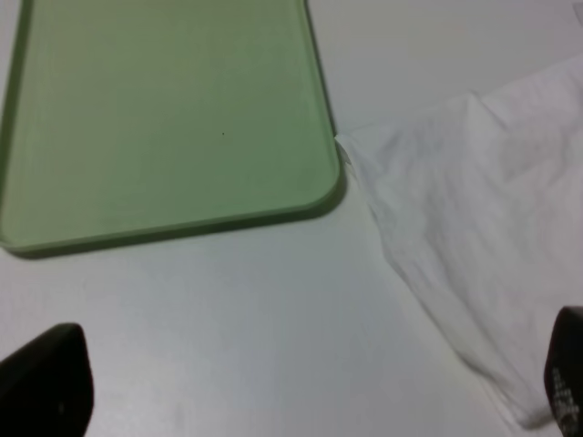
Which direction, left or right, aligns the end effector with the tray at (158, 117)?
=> Looks like left.
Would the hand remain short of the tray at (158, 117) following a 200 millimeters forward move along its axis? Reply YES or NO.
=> YES
